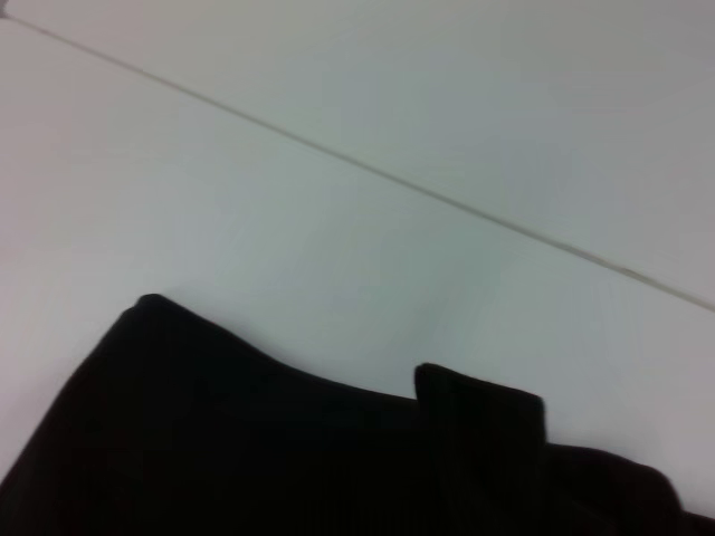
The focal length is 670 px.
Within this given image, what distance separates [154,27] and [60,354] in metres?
0.327

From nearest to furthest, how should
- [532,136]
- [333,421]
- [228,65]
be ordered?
[333,421] → [532,136] → [228,65]

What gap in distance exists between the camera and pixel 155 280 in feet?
1.165

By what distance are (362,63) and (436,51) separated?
5.3 cm

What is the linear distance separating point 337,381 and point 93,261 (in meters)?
0.161

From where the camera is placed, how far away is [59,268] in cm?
36.8

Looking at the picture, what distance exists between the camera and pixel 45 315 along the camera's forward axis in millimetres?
346

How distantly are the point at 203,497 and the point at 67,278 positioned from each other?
15.6cm

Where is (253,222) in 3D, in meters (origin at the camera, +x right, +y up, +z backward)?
(-0.062, 0.026, -0.379)

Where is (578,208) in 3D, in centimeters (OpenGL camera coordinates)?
(11.4, 3.3, -36.2)

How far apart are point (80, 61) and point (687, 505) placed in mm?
499

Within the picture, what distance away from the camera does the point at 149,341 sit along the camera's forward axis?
0.321 meters

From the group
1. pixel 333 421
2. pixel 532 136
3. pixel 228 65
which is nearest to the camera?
pixel 333 421

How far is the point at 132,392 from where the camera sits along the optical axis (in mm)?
304

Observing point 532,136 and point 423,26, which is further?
point 423,26

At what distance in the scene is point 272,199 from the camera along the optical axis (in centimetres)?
39.2

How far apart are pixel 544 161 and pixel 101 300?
25.4cm

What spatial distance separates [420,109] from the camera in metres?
0.437

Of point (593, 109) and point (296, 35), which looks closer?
point (593, 109)

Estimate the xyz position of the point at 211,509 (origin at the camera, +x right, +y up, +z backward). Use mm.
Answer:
(-60, -95, -268)

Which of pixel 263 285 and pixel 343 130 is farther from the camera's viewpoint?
pixel 343 130

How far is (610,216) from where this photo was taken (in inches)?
14.00

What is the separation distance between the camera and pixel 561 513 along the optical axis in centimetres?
25.2
